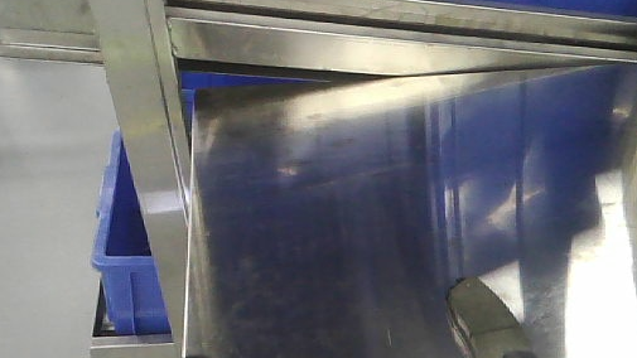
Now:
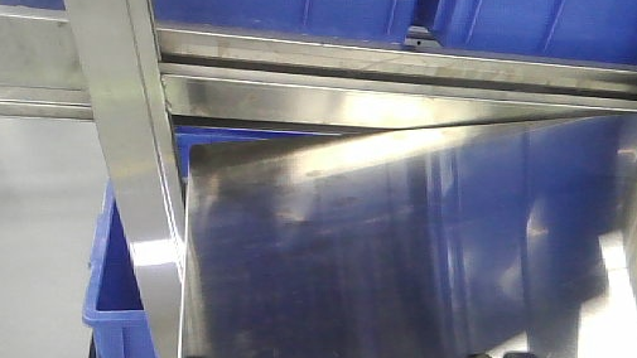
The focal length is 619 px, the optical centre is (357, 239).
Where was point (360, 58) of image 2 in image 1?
[360, 5]
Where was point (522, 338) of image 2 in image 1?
[514, 265]
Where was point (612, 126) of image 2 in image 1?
[608, 76]
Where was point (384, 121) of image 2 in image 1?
[384, 68]
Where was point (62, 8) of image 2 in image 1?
out of view
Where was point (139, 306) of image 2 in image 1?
[147, 252]
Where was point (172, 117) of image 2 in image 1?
[177, 61]
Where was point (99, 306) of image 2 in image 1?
[107, 252]
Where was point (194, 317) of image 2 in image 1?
[201, 243]
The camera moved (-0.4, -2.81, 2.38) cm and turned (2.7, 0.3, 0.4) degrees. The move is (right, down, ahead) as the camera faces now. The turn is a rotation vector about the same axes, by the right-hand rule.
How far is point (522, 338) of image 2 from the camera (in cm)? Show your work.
Same point in image 1: (514, 265)
Lens distortion: small
Corrected for the turn = (514, 265) rotated by (-2.7, -0.3, -0.4) degrees = (511, 293)
Parallax in y = 293 − 338 = -45 px
Pixels from centre = 293 − 239 = 54 px
Depth = (focal length × move down − pixels from centre × move ahead) ÷ parallax = (619 × (-2.81) − 54 × 2.38) ÷ (-45) = (-1739.39 − 128.52) ÷ (-45) = -1867.91 ÷ (-45) = 41.5 cm
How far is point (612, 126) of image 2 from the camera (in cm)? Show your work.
Same point in image 1: (608, 76)
Lens distortion: small
Corrected for the turn = (608, 76) rotated by (-2.7, -0.3, -0.4) degrees = (600, 105)
Parallax in y = 105 − 126 = -21 px
Pixels from centre = 105 − 239 = -134 px
Depth = (focal length × move down − pixels from centre × move ahead) ÷ parallax = (619 × (-2.81) − (-134) × 2.38) ÷ (-21) = (-1739.39 − (-318.92)) ÷ (-21) = -1420.47 ÷ (-21) = 67.6 cm
